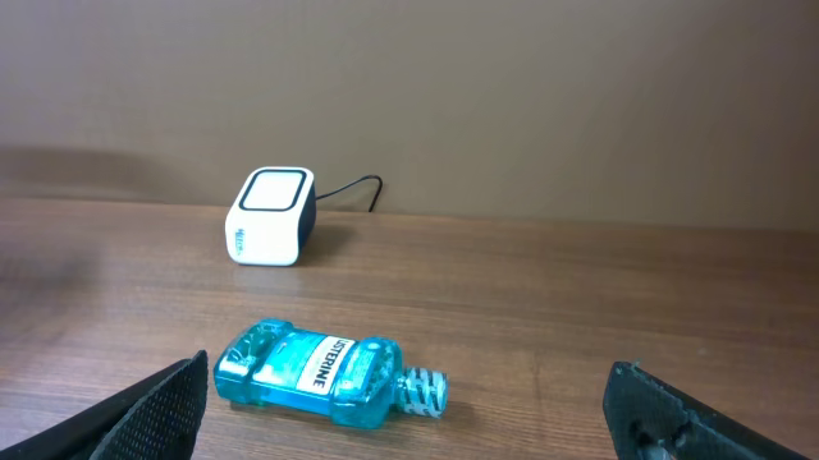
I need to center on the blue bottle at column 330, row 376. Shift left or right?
left
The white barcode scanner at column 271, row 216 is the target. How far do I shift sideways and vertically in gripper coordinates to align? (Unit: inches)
left 6.2 inches, then down 4.6 inches
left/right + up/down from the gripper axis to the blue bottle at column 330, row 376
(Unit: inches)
left 2.0 inches, then down 5.4 inches
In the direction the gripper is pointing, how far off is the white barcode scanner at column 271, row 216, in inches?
about 14.7 inches
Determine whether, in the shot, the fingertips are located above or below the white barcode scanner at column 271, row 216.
below
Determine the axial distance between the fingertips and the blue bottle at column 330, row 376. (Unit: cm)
about 14.3 centimetres
